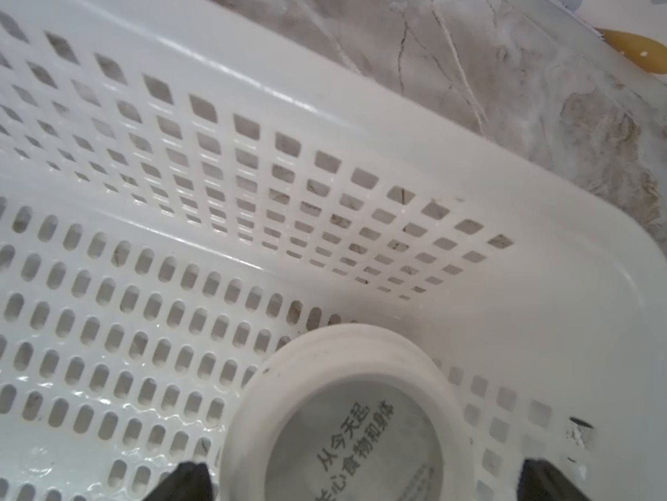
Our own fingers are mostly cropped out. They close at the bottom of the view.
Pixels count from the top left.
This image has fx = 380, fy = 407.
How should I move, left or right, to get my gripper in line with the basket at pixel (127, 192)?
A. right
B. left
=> B
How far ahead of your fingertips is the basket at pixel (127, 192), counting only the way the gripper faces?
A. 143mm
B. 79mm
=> B
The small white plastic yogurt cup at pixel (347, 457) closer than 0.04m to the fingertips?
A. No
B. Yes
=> B
